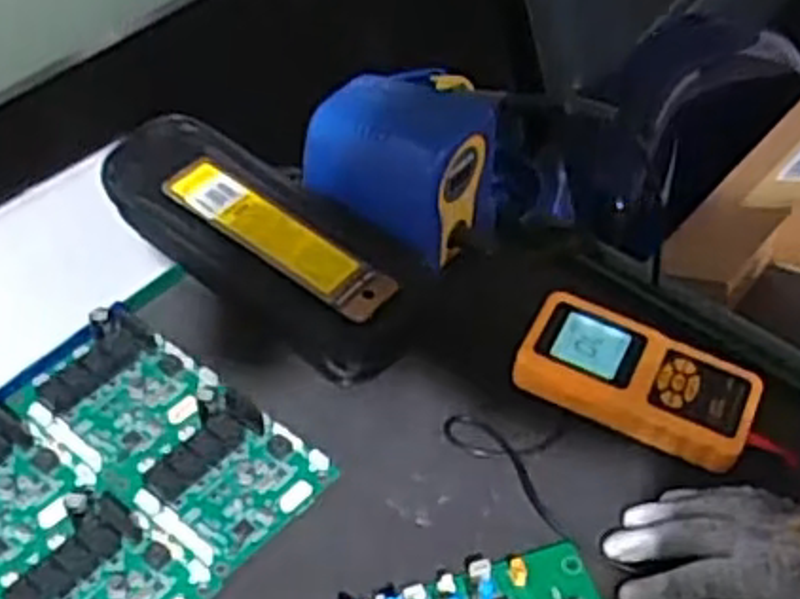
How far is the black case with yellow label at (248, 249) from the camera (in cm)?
67.5
